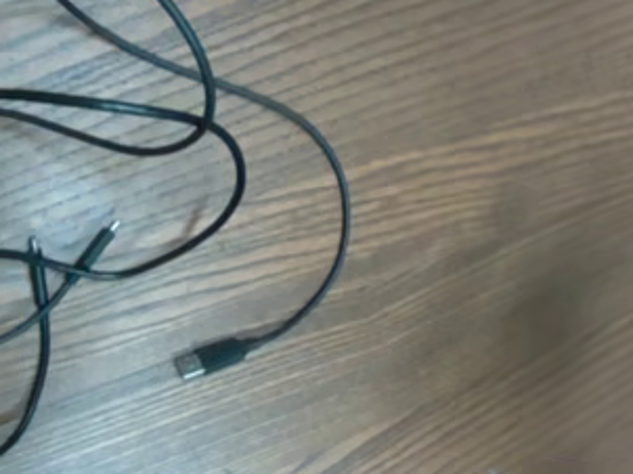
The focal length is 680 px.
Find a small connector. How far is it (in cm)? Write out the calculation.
Location: (219, 355)
Endpoints: (177, 370), (248, 345)
Apparent span = √((248 - 177)² + (370 - 345)²) = 75 px
Actual span ≈ 4.4 cm
Distance from the camera = focal length · actual span / apparent span = 680 · 4.4 / 75 = 39.9 cm
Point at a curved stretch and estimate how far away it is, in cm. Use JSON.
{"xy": [78, 271], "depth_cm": 36.2}
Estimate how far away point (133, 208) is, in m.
0.37
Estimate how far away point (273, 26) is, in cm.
39.1
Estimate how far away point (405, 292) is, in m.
0.44
